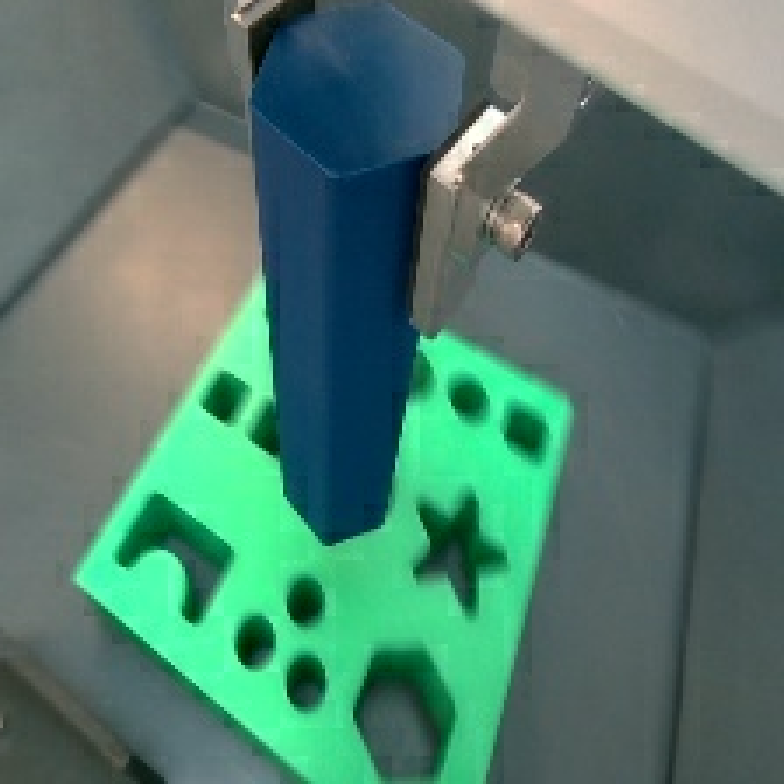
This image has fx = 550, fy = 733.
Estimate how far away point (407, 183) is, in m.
0.124
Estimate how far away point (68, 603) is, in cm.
35.3
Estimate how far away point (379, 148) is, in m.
0.121
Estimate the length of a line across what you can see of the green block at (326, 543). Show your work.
Real size ≈ 24.2 cm
Edge pixels: (129, 491), (528, 598)
Size in pixels = sqrt((528 - 129)^2 + (598 - 491)^2) = 413 px
